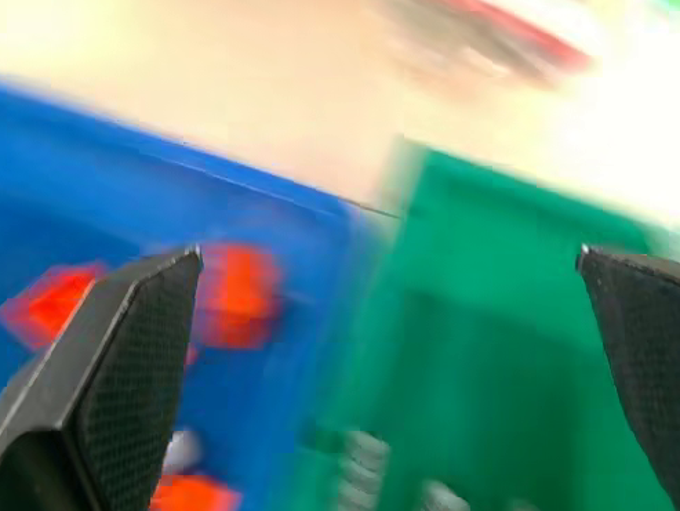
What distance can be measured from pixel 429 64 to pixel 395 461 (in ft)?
0.838

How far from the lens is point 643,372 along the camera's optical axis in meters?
0.085

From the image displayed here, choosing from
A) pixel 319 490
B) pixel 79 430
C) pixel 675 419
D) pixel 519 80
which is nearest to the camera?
pixel 79 430

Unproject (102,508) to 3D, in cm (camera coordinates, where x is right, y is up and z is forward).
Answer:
(-2.7, -2.9, 6.1)

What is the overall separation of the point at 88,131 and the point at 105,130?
0.011 m

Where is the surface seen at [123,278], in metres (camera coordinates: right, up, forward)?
(-0.030, -0.003, 0.075)

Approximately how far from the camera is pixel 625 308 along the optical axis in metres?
0.090

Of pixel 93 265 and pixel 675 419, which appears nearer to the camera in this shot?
pixel 675 419

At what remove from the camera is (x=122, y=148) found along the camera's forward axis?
24.5cm

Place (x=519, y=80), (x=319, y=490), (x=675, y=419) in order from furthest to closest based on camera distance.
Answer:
(x=519, y=80)
(x=319, y=490)
(x=675, y=419)

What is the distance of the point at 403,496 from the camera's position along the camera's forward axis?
0.636 ft

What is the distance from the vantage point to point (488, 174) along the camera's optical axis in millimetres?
277

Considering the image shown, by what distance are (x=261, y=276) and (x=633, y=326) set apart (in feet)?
0.513

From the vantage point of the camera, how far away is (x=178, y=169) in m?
0.250

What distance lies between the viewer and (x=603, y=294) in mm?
98

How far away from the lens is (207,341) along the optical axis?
0.206 m

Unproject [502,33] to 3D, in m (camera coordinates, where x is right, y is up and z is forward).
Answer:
(0.105, 0.143, 0.351)

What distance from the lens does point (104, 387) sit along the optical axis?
0.061m

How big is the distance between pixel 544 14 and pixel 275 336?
28.7 centimetres

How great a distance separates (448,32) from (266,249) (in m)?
0.212

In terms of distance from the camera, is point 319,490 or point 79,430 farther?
point 319,490

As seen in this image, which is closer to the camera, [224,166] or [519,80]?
[224,166]

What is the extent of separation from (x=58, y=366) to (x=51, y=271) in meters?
0.181
